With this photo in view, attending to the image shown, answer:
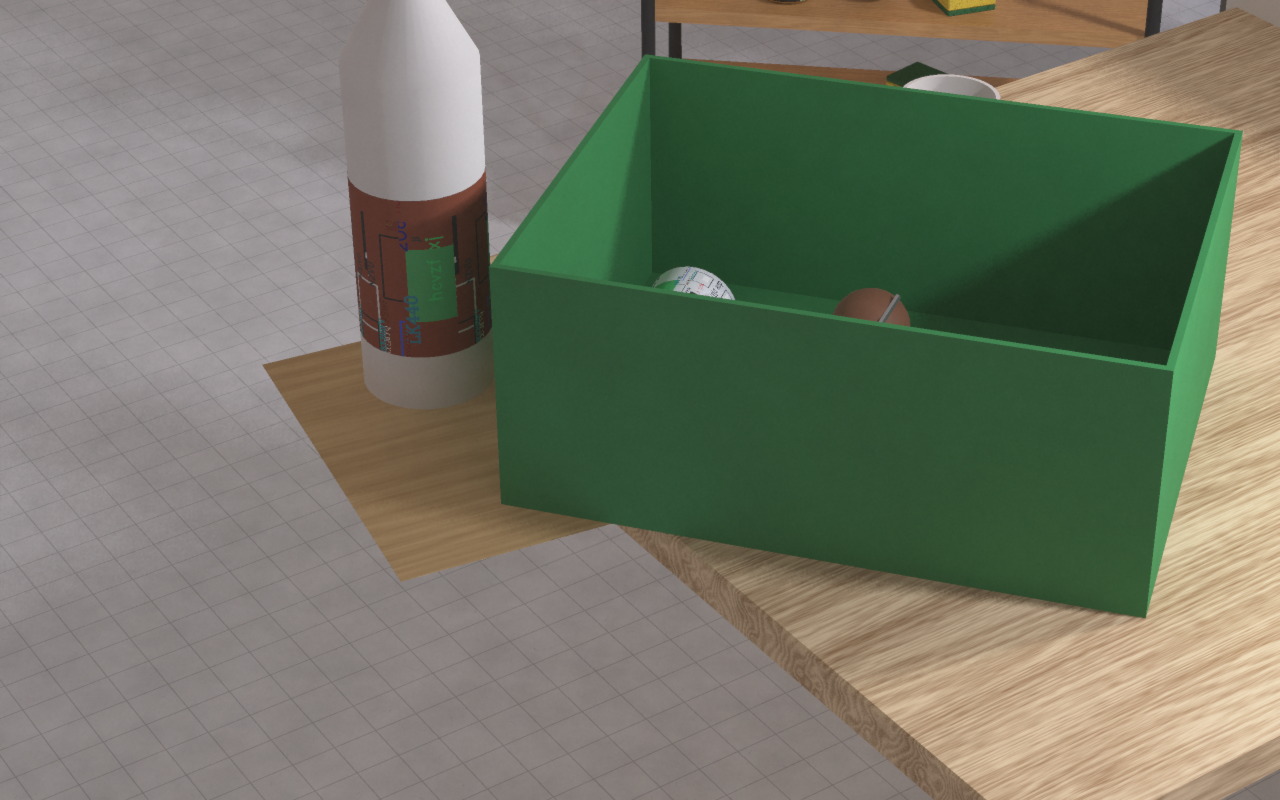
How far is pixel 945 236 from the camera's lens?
1.805 metres

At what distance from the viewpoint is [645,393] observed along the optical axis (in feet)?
5.190

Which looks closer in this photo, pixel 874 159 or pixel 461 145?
pixel 461 145

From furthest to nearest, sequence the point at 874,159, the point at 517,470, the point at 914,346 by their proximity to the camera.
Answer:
the point at 874,159 > the point at 517,470 > the point at 914,346

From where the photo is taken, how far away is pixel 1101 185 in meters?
1.749

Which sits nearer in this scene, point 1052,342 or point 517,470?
point 517,470

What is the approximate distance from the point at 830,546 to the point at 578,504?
159mm

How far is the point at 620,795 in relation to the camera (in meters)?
2.349

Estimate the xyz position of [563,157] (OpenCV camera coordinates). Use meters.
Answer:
(-0.096, -0.305, 3.364)

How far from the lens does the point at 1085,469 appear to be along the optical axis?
4.968 feet

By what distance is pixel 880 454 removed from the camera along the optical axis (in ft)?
5.094

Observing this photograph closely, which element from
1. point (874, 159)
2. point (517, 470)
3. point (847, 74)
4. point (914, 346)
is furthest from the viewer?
point (847, 74)

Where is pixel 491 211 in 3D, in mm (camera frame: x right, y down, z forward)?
(-180, -229, 3247)

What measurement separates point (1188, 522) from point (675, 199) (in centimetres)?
43.7

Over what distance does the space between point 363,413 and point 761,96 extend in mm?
340

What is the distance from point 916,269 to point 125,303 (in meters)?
1.473

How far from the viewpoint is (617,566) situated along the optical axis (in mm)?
2634

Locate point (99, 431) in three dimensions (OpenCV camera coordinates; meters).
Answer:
(-0.576, 0.034, 2.850)

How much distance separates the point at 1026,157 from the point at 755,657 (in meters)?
0.868

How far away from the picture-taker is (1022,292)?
5.935 feet

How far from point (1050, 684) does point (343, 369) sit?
1.803 feet

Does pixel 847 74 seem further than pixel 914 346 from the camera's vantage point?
Yes

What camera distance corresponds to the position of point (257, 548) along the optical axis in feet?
8.751
